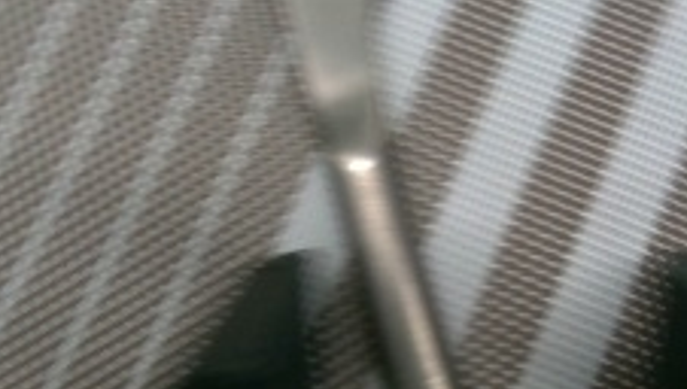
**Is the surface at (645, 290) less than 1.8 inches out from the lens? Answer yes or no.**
No

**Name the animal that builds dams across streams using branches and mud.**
The beaver

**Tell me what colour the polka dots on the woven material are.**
The woven material has stripes rather than polka dots.

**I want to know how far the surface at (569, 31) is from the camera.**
About 4.2 inches from the camera.

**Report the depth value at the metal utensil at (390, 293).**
Roughly 3.9 inches from the viewpoint.

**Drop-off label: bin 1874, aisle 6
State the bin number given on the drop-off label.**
The bin number is 1874.

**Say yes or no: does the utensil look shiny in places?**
Yes, the utensil has a bright shine on it.

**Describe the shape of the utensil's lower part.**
Long and narrow, like a rod

